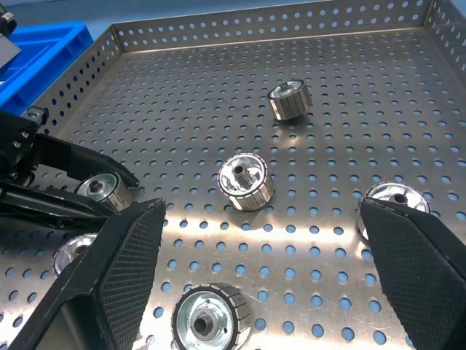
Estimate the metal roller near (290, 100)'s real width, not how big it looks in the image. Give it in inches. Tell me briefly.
About 1.4 inches across.
